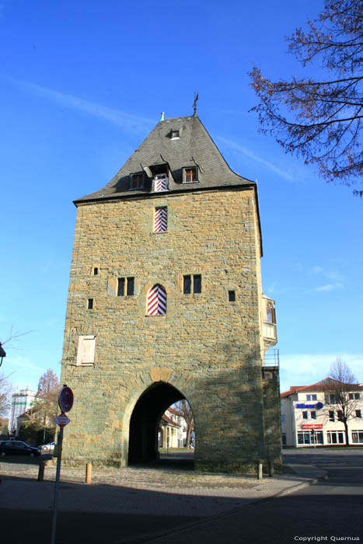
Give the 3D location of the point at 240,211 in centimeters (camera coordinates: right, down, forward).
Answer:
(233, -238, 1795)

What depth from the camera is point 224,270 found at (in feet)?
56.1

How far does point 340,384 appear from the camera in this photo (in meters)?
51.6

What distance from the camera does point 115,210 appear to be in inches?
758

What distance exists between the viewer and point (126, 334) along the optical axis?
17031mm

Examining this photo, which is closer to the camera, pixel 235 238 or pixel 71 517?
pixel 71 517

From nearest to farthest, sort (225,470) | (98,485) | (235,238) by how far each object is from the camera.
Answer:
(98,485)
(225,470)
(235,238)

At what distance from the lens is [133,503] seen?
888 centimetres

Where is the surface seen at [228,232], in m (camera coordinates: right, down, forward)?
(1.81, -1.53, 17.69)

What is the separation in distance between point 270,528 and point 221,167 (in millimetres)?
15963

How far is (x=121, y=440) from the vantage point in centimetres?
1586

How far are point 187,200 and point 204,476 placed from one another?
1027 centimetres

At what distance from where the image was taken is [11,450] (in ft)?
98.3

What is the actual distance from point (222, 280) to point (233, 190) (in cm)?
384

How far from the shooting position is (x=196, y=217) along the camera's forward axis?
18219mm

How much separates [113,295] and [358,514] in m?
12.1

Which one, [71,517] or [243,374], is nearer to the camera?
[71,517]

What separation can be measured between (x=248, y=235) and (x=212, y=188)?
2554mm

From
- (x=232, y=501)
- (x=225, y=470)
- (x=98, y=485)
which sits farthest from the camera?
(x=225, y=470)

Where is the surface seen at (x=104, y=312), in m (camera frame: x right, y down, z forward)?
(-2.97, 1.57, 17.56)

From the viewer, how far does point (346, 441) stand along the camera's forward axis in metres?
49.6

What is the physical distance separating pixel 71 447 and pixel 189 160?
501 inches

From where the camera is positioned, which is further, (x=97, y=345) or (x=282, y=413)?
(x=282, y=413)
